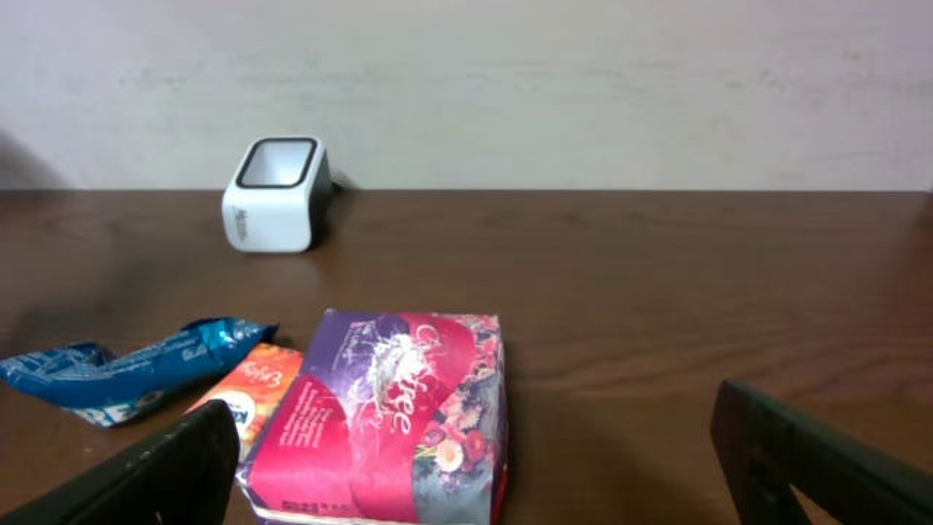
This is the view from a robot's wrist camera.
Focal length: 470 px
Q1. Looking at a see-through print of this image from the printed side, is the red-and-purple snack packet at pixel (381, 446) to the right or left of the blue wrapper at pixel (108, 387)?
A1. right

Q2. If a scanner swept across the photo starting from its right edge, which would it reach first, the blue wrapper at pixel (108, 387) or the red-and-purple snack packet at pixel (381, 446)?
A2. the red-and-purple snack packet

